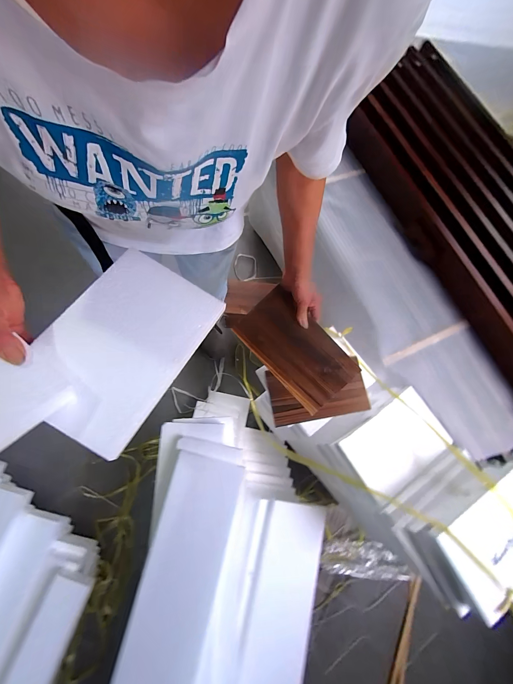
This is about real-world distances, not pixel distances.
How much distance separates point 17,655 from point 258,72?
1.30 m

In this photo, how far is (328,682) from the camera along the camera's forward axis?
0.97 meters

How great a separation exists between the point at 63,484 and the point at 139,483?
10.18 inches

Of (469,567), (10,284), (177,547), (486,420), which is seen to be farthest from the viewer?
(486,420)

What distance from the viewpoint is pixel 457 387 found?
91.4 centimetres

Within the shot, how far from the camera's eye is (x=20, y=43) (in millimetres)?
137

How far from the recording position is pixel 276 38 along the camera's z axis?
6.06 inches

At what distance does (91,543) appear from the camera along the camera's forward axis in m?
0.89

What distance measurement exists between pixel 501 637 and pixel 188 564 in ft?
4.34

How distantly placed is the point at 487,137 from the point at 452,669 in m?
2.24

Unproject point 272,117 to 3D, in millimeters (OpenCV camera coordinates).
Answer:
(12, -167, 199)

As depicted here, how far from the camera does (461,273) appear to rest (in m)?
0.98

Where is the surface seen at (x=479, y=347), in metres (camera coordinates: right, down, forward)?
(0.802, 0.019, 0.964)

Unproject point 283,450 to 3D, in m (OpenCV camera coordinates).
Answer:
(0.107, 0.428, 1.057)

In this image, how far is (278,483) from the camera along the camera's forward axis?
96.6 centimetres

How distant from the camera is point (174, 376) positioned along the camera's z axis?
0.38m

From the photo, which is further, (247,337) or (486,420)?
(486,420)

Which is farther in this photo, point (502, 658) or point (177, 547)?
point (502, 658)

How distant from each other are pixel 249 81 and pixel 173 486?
0.76m

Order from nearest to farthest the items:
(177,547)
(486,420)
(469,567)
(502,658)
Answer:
(469,567), (177,547), (486,420), (502,658)

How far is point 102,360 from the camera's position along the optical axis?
1.176 feet

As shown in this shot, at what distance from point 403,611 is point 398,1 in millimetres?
1614

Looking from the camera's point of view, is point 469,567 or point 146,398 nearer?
point 146,398
